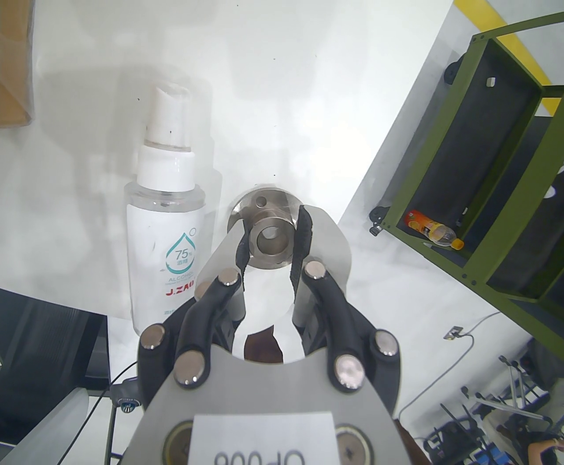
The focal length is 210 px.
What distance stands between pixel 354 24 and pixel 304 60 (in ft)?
0.121

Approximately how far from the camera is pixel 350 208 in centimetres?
83.5

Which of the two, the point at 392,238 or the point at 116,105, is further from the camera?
the point at 392,238

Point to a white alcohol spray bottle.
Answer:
(165,230)

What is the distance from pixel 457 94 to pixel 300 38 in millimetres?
774

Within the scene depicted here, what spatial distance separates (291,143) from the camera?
5.49 inches

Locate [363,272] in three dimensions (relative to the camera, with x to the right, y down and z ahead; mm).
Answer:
(415, 224, 984)

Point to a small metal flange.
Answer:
(269, 235)

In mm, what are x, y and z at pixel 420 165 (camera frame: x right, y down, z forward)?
(477, -196, 670)

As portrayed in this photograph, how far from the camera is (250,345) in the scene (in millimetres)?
709

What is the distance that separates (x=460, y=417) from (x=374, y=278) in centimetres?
255.4

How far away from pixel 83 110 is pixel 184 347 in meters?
0.140

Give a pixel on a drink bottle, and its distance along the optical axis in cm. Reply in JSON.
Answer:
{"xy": [434, 231], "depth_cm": 66.5}

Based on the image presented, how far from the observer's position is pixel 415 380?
1.510 m

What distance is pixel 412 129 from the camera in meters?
0.746

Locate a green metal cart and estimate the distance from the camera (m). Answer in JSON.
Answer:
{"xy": [485, 145], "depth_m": 0.690}

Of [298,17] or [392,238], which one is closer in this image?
[298,17]

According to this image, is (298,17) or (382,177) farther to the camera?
(382,177)

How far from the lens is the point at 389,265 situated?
996mm

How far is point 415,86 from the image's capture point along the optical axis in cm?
68.8

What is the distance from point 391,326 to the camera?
1.189 metres
